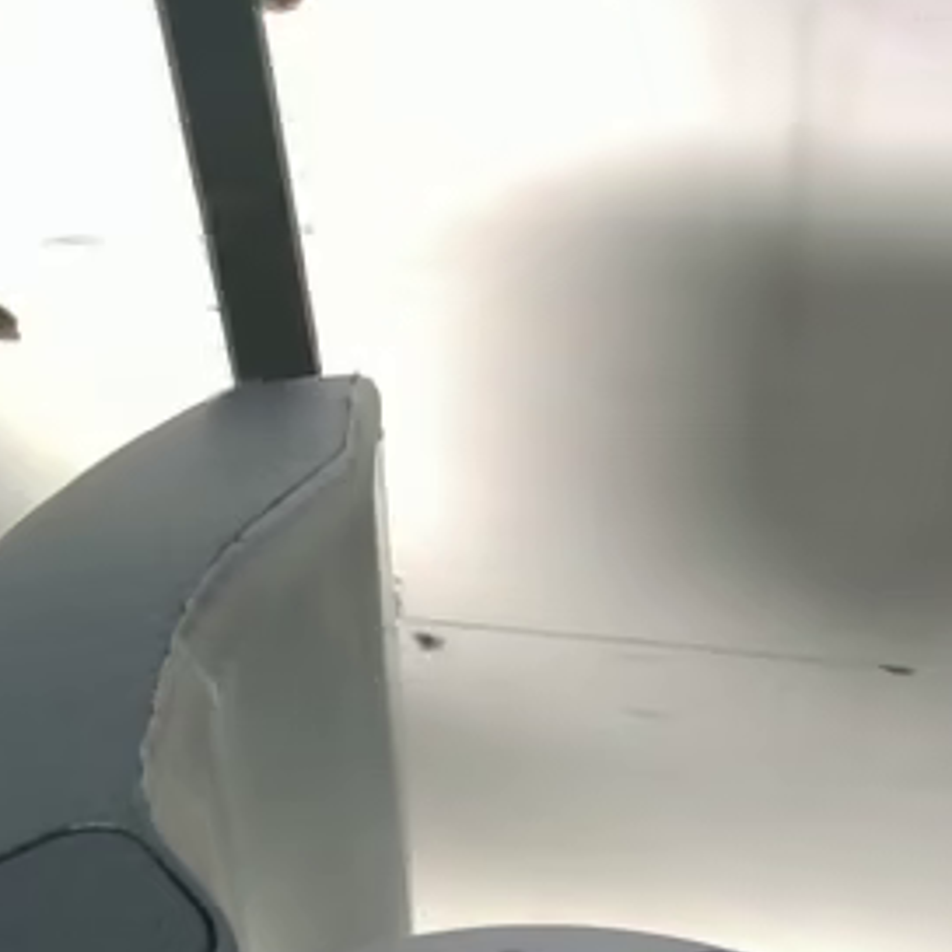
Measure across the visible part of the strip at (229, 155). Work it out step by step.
Real size ≈ 1.9 cm
Endpoints: (191, 163), (284, 145)
Apparent size = √((284 − 191)² + (163 − 145)²) = 95 px
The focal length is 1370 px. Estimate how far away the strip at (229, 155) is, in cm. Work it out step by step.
Distance = focal length × real size / apparent size = 1370 × 1.9 / 95 = 27.4 cm
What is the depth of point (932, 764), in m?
0.295
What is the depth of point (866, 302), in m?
0.240
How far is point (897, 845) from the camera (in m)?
0.311
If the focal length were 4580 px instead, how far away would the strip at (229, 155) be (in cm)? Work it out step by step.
Distance = focal length × real size / apparent size = 4580 × 1.9 / 95 = 91.6 cm
